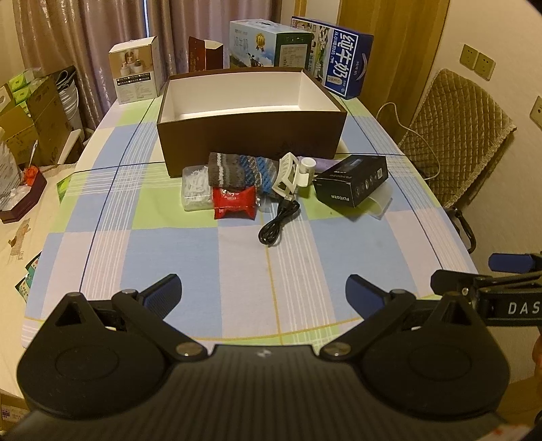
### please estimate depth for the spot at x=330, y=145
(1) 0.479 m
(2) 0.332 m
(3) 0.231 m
(1)

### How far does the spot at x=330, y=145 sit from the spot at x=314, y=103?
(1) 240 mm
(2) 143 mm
(2)

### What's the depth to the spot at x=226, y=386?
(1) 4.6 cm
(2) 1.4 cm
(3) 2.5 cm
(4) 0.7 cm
(1)

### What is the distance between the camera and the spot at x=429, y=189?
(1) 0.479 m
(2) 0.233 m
(1)

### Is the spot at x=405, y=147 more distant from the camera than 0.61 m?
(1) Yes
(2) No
(1)

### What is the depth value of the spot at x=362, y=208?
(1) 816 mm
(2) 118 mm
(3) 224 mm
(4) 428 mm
(4)

